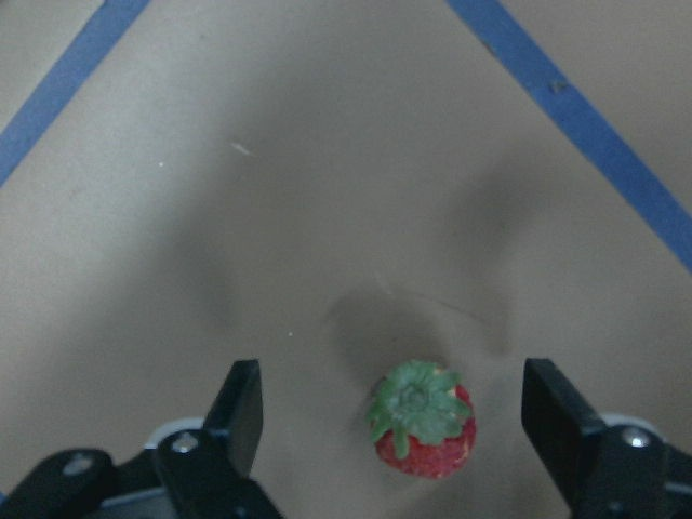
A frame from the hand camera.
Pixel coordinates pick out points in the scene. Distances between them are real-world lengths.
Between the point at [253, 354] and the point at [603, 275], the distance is 110 millimeters.
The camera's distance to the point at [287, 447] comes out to 172 millimeters.
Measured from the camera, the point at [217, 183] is 151 millimeters away.
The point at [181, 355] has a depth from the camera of 167 millimeters.
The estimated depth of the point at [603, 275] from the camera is 147 millimeters.
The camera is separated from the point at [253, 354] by 164 millimeters.
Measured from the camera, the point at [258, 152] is 148 millimeters away.
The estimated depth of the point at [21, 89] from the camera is 150 millimeters.
